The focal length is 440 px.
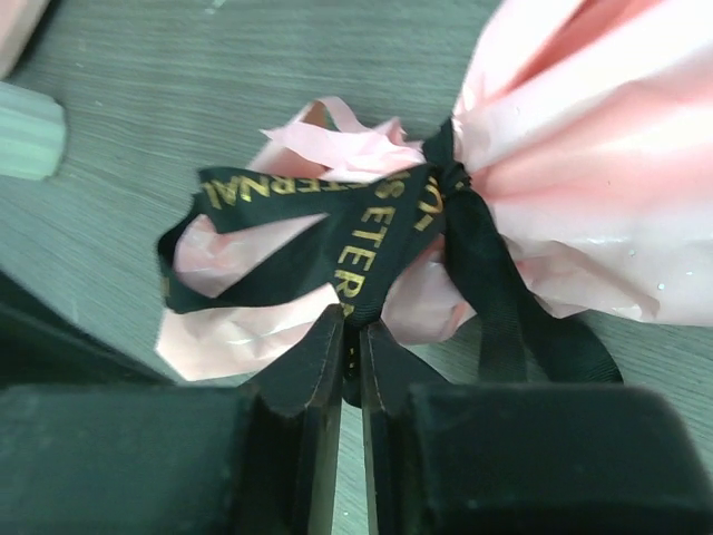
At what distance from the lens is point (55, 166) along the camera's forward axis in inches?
16.29

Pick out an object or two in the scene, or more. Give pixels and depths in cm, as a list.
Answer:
- paper (580,134): 12.3 cm
- black ribbon (334,212): 15.1 cm

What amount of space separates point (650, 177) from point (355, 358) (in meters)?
0.094

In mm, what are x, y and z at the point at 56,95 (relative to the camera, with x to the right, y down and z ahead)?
(-296, -168, 423)

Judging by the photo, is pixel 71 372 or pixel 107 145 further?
pixel 107 145

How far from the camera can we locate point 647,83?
0.108 metres

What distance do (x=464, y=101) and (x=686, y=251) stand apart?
3.23 inches

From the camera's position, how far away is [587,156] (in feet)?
0.406

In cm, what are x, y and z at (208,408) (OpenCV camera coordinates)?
(-1.2, 1.1, 3.4)

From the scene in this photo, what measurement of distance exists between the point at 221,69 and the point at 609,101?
257 millimetres

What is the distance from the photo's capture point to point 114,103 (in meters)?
0.367

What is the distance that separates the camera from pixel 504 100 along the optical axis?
0.440ft

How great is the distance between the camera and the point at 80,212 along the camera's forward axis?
0.393 m

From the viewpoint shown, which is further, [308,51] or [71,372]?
[308,51]

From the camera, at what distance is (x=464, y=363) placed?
0.201m

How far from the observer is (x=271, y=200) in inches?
6.08

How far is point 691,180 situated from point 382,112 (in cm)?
15.1

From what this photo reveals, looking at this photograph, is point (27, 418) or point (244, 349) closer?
point (27, 418)
